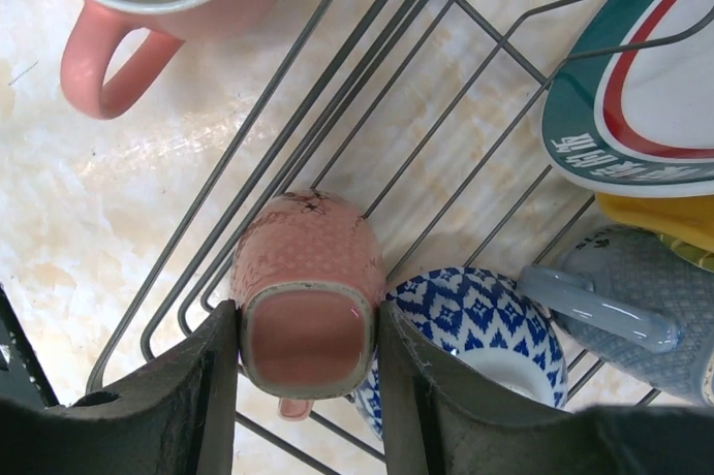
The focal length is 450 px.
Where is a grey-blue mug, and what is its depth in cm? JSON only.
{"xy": [663, 317], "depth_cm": 16.8}
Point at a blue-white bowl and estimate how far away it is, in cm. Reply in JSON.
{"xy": [474, 317], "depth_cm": 20.4}
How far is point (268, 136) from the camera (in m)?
0.235
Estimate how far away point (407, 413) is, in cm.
9.4
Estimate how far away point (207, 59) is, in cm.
22.3
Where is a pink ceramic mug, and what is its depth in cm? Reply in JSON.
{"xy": [200, 23], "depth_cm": 14.5}
